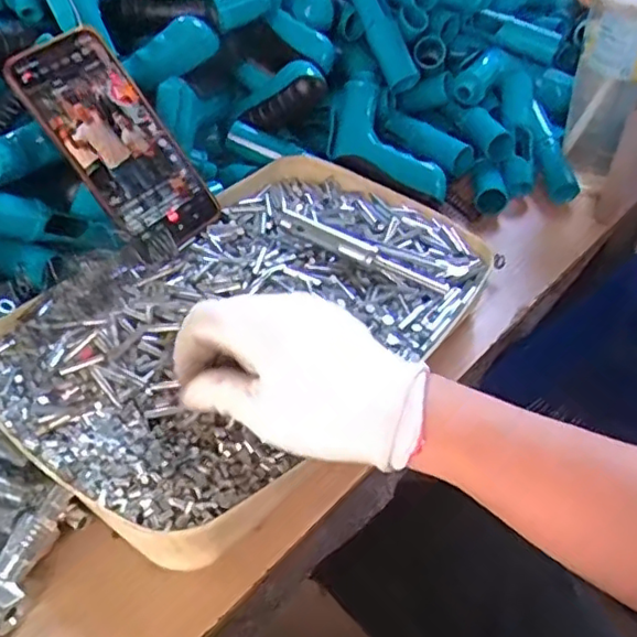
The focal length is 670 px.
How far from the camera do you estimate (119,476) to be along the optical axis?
0.34 meters

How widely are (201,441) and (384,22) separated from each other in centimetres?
44.6

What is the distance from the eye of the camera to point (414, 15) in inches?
24.55

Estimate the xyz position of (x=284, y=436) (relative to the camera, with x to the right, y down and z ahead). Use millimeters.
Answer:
(-16, 57, 318)

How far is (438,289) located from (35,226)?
29.3 cm

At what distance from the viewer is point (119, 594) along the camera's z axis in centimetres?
35.1

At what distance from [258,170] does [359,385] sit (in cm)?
30.6

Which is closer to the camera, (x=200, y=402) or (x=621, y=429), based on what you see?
(x=200, y=402)

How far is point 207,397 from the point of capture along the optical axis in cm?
33.4

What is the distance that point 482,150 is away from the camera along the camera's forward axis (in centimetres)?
63.5

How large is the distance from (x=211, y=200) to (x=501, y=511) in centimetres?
32.1

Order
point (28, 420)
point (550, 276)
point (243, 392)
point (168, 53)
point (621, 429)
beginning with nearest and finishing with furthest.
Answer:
point (243, 392) < point (28, 420) < point (168, 53) < point (550, 276) < point (621, 429)

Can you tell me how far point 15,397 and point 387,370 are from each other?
22.1 cm

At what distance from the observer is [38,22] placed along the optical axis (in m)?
0.55

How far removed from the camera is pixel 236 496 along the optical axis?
34.5 centimetres

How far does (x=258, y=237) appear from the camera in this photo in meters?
0.53

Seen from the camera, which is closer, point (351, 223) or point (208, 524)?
point (208, 524)

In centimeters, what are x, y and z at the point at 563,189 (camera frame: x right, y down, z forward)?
(23.3, -12.3, 63.1)

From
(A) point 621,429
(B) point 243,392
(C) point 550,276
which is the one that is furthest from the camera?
(A) point 621,429

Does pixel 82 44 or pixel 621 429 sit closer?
pixel 82 44

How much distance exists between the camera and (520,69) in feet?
2.21

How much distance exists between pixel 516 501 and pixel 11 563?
0.26 meters

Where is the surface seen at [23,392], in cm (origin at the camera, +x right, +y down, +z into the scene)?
(-17.4, 4.4, 39.3)
